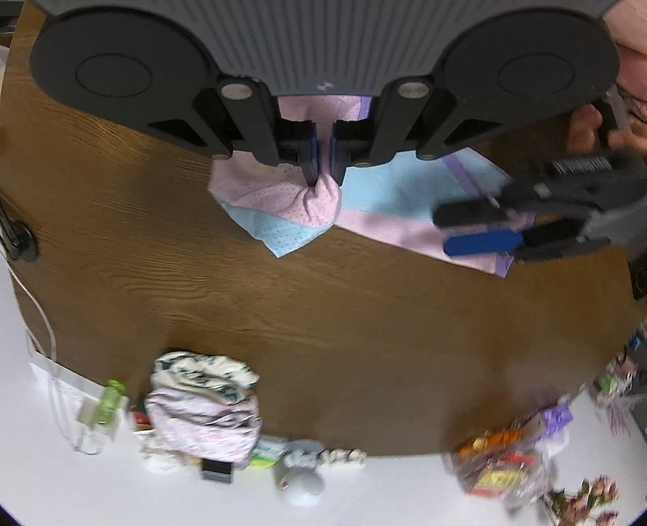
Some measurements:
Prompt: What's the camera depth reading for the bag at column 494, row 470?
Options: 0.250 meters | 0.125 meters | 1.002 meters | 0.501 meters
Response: 0.501 meters

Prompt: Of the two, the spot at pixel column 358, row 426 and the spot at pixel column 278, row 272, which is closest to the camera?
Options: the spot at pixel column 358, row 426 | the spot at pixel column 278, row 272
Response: the spot at pixel column 278, row 272

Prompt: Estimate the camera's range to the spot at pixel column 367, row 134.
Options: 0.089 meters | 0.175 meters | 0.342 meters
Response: 0.089 meters

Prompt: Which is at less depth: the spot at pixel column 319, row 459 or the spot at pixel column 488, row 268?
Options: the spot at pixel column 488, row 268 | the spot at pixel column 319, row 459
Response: the spot at pixel column 488, row 268

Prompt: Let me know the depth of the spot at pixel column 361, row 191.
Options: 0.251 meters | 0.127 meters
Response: 0.251 meters

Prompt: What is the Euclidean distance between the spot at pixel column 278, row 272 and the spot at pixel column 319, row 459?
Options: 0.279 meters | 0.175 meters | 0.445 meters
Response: 0.445 meters

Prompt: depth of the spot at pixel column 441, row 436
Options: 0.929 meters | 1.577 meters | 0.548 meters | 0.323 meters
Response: 0.548 meters

